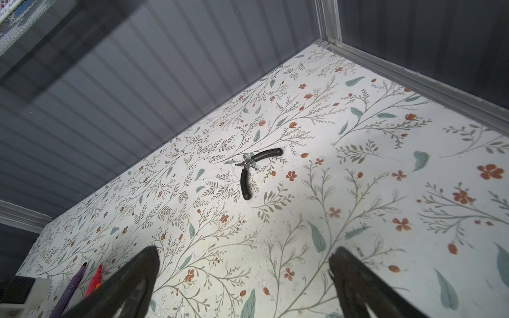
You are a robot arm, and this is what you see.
What's the remaining forward stroke to the pliers in cm? About 21.8 cm along the axis.
How far should the hand move laterally to line up with the pliers in cm? 5.2 cm right, more or less.
